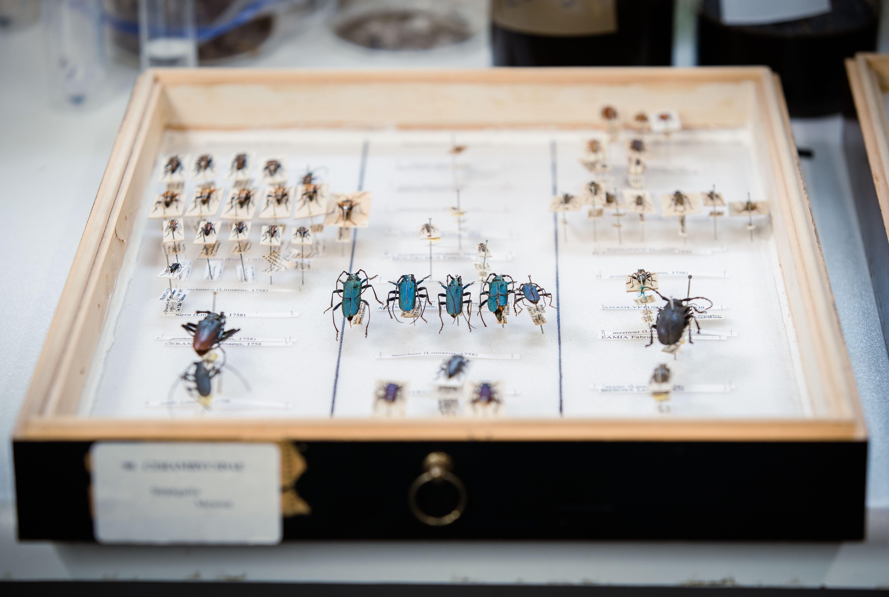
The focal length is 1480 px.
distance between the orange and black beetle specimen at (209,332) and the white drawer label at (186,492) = 5 in
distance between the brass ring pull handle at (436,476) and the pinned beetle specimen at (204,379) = 6 in
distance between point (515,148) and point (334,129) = 5 in
